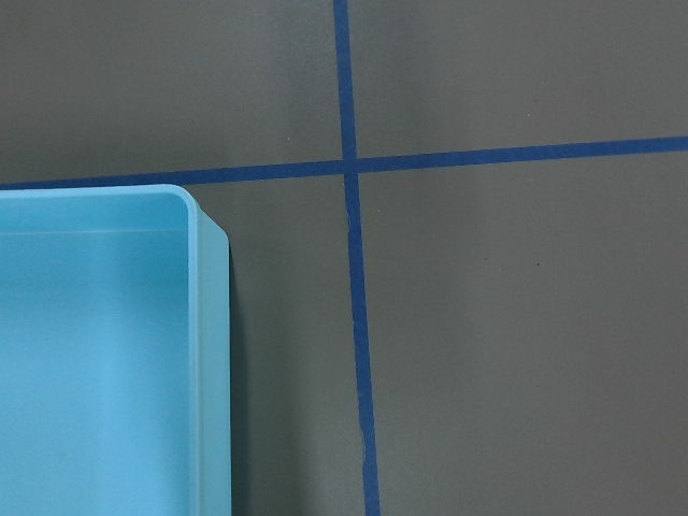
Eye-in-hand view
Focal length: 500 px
The range from the camera to point (414,404) is 35.0 cm.
Along the camera's viewing axis, point (17,373) is 35.0 cm out.
The estimated distance from point (17,373) to point (414,404) is 28.1 cm.
Measured from the camera, point (499,399) is 34.9 cm away.
Along the optical axis, point (575,62) is offset behind point (223,435) by 5.0 cm.
Along the camera's viewing axis, point (311,390) is 35.1 cm out.
The estimated distance from point (499,399) to point (575,62) is 24.9 cm.
